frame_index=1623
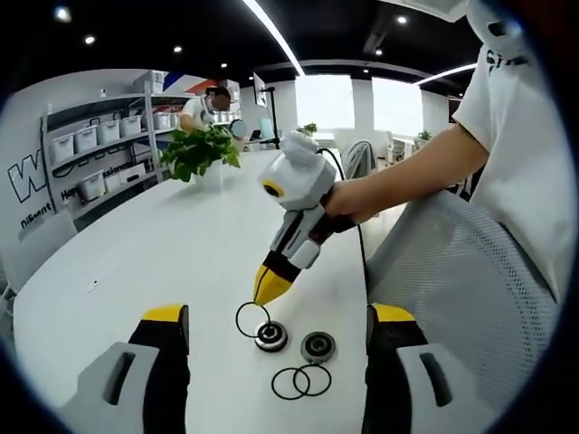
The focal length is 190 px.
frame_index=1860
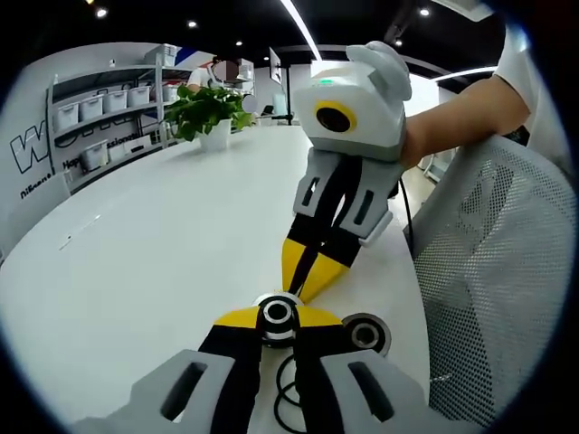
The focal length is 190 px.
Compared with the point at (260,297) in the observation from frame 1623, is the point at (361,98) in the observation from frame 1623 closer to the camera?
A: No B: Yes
A

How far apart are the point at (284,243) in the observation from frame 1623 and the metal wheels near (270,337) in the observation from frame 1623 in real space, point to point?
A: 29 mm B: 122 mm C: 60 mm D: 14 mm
B

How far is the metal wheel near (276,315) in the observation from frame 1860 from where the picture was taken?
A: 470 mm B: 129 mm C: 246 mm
B

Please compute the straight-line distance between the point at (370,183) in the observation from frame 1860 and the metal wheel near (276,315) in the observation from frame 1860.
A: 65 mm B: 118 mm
B

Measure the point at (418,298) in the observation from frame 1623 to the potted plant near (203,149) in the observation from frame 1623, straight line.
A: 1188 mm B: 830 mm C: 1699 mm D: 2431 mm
B

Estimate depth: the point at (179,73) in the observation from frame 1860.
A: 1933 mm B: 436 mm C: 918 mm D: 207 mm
A

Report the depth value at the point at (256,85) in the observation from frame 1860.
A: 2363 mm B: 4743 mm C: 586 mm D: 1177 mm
B

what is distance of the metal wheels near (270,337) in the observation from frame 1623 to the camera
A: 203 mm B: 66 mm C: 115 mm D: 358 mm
A

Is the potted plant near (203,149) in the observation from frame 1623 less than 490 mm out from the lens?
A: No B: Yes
A

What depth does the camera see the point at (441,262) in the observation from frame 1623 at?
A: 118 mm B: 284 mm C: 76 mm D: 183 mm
D

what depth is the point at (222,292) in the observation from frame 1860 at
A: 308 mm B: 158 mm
B

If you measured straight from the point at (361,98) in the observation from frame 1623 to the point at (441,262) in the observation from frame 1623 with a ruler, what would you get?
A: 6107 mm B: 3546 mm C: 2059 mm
A

